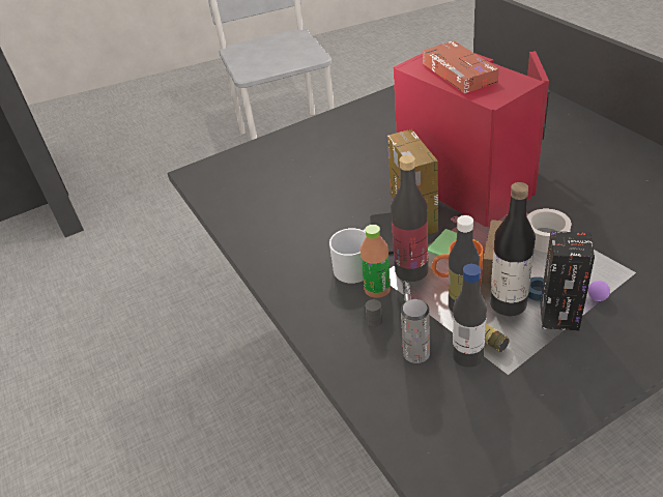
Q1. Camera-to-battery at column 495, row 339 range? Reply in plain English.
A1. The battery at column 495, row 339 sits 1.27m from the camera.

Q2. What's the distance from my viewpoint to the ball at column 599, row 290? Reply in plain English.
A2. The ball at column 599, row 290 has a depth from the camera of 1.33m.

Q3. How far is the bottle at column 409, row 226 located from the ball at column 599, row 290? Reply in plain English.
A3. distance from the bottle at column 409, row 226 to the ball at column 599, row 290 is roughly 0.40m

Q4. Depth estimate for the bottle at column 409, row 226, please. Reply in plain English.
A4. The estimated depth of the bottle at column 409, row 226 from the camera is 1.36m.

